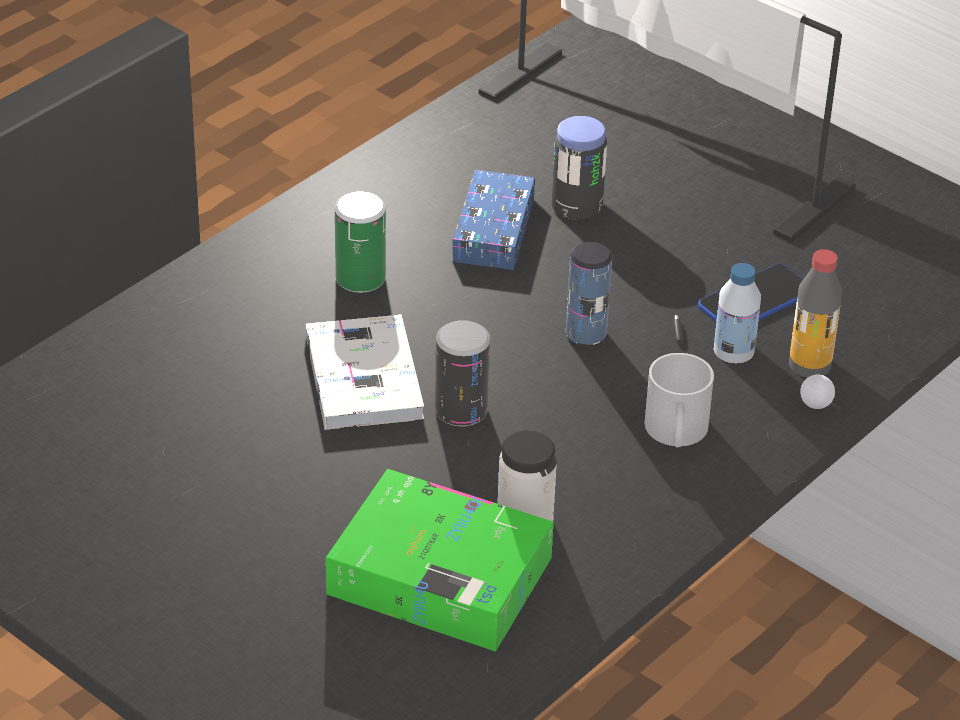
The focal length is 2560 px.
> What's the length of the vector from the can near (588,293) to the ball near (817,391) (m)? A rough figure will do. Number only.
0.3
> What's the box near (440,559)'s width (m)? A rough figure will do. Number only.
0.2
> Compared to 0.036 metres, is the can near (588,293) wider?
Yep
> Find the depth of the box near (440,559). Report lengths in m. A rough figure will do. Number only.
2.9
